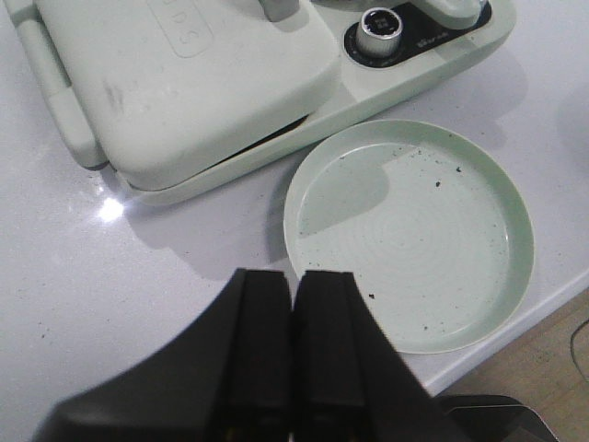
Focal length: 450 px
1. Identify the one closer to the camera: the point at (164, 102) or the point at (416, 391).
Of the point at (164, 102) and the point at (416, 391), the one in front from the camera's view is the point at (416, 391).
2. Between the point at (439, 269) and the point at (486, 61), which is nearer the lens?
Looking at the point at (486, 61) and the point at (439, 269), the camera sits closer to the point at (439, 269).
3. Guess how far the point at (26, 385) is from the lens.
The z-distance from the camera to the point at (26, 385) is 11.8 inches.
